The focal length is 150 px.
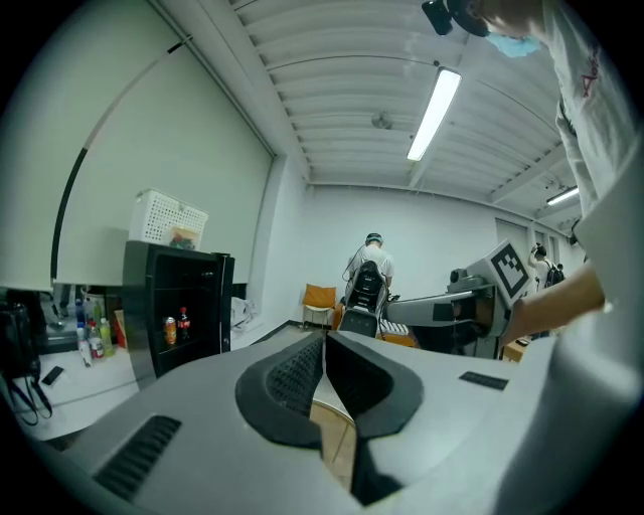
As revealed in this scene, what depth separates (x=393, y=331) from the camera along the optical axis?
1.806m

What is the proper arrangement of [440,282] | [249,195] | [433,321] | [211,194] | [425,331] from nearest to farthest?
[433,321] < [425,331] < [211,194] < [249,195] < [440,282]

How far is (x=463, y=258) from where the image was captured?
7.558 ft

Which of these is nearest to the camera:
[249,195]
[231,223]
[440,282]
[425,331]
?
[425,331]

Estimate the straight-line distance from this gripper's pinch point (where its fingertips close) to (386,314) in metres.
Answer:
0.092

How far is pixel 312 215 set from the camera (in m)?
2.867

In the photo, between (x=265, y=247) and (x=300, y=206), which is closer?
(x=265, y=247)

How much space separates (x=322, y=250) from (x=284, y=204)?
1.072 m

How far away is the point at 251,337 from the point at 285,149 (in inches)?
97.63

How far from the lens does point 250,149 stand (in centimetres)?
147.4

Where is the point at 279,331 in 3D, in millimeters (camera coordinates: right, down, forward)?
(-717, 1226, 2256)

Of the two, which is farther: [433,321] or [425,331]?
[425,331]

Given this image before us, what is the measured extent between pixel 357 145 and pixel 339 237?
1.569 metres

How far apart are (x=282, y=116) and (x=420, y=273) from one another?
3.181 meters

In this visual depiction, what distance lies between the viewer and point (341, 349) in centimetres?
8.7

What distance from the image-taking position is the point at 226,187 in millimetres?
1278

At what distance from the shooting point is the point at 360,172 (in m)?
2.691

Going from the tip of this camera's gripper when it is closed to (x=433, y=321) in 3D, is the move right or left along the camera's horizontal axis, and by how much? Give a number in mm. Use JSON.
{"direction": "right", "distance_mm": 112}

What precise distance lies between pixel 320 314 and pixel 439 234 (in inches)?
104.41

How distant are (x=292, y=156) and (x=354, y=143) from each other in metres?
0.964

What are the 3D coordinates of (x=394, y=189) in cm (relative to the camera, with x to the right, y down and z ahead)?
(139.6, -129.7, 269.9)

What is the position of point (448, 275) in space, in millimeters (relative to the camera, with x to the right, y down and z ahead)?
(2271, 358, 2320)

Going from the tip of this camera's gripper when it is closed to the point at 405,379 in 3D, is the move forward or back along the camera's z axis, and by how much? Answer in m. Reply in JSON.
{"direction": "back", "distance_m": 0.063}

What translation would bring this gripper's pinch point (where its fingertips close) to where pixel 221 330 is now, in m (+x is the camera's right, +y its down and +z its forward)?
(-0.539, 0.339, 0.552)

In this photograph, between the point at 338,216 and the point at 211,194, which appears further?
the point at 338,216

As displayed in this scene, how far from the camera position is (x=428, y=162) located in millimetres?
1778

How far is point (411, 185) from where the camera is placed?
2460 mm
